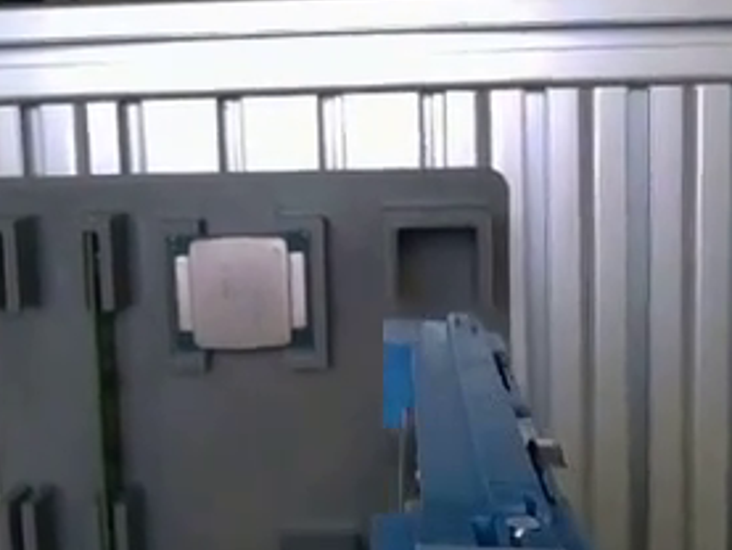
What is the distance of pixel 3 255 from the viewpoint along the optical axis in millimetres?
398

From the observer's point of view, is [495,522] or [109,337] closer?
[495,522]

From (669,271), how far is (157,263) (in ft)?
0.66

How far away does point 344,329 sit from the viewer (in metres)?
0.41

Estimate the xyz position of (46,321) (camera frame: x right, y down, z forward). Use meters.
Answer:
(-0.124, 0.018, 0.408)

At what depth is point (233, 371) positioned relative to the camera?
16.15 inches

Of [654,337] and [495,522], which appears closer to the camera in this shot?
[495,522]

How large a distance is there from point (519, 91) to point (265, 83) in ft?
0.32

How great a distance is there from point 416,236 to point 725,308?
0.411 feet

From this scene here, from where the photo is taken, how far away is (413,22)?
40.4cm

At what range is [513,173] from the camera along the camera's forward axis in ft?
1.34

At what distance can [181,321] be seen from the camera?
1.312 ft

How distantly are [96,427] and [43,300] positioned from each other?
53 mm

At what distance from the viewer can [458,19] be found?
0.40 meters

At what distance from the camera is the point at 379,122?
408mm

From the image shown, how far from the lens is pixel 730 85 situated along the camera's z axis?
0.40 metres

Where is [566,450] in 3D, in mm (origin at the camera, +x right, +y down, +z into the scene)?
(79, 69, 412)

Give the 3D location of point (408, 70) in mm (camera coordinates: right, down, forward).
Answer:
(16, -79, 405)

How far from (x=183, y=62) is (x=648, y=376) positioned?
220 millimetres

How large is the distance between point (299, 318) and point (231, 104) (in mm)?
88
